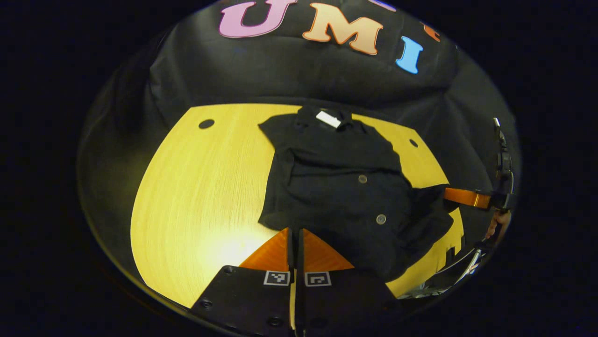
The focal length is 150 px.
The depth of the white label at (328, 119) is 18 inches.
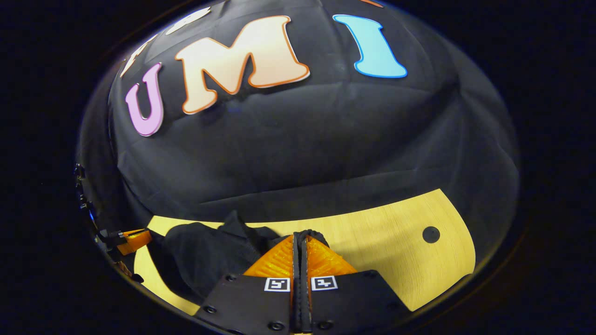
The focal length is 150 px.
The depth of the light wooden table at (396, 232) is 10 inches.
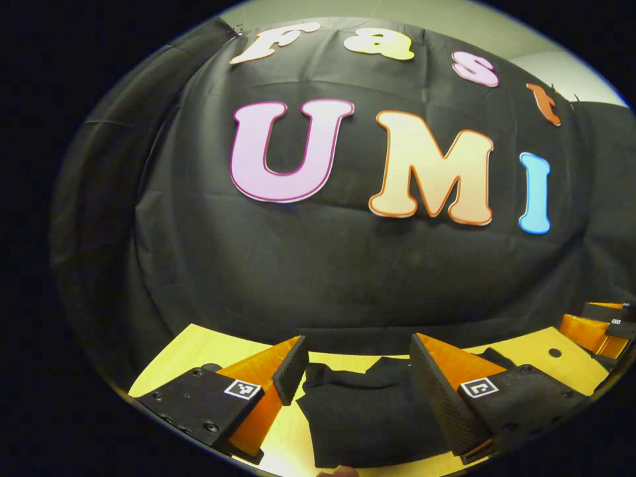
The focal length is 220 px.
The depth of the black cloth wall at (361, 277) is 19 inches.
